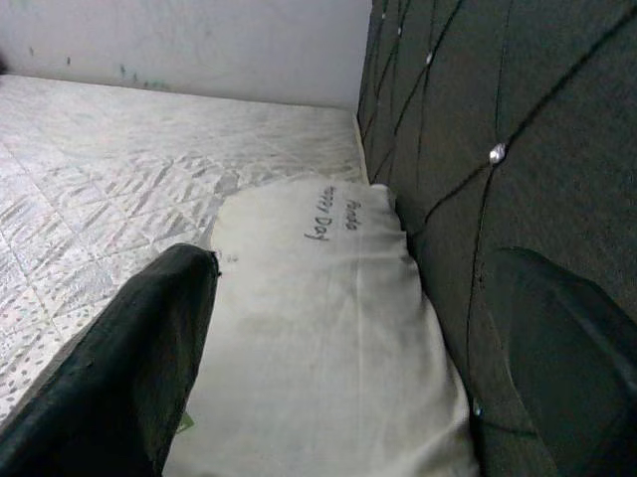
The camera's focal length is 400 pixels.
Q1. Tell me how far into the scene point (202, 143) sits, measured from the camera. (in cm) No need to be exact.
A1. about 111 cm

Q2. Does the camera see point (578, 289) from a shorter distance than point (341, 138)? Yes or no?
A2. yes

Q3. Tell me: point (246, 349) or point (600, 67), which is nearer the camera?
A3. point (600, 67)

Q4. I want to know how far point (383, 454) is from the camera. (in cm) No need to be exact.
A4. about 30 cm

Q5. I'd like the distance from the camera to point (141, 125). (in cm) No need to be exact.
A5. about 118 cm

